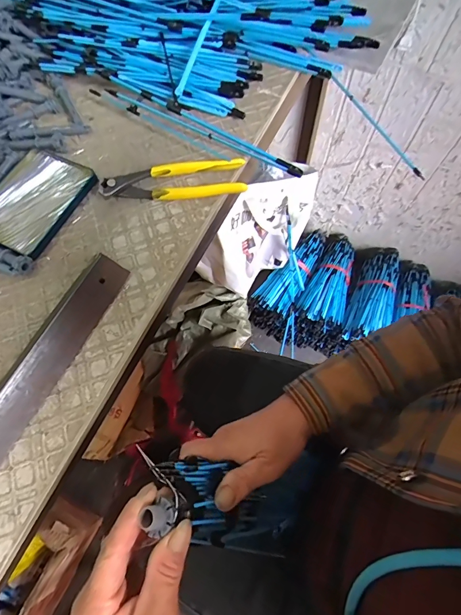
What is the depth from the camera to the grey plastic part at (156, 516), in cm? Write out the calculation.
Edge pixels: (142, 531), (174, 502)
Physical span parallel to the image plane ≈ 2.8 cm
Span in pixels = √((174 - 142)² + (531 - 502)²) = 43 px
Focal length ≈ 350 px
Depth = focal length × physical span / span in pixels = 350 × 2.8 / 43 = 22.8 cm
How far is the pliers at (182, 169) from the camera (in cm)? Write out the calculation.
Edge pixels: (102, 196), (245, 184)
Physical span parallel to the image plane ≈ 16.6 cm
Span in pixels = √((245 - 102)² + (196 - 184)²) = 144 px
Depth = focal length × physical span / span in pixels = 350 × 16.6 / 144 = 40.3 cm
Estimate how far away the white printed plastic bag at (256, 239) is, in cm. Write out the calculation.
Edge pixels: (304, 165), (229, 290)
Physical span parallel to the image plane ≈ 35.4 cm
Span in pixels = √((304 - 229)² + (290 - 165)²) = 146 px
Depth = focal length × physical span / span in pixels = 350 × 35.4 / 146 = 84.9 cm
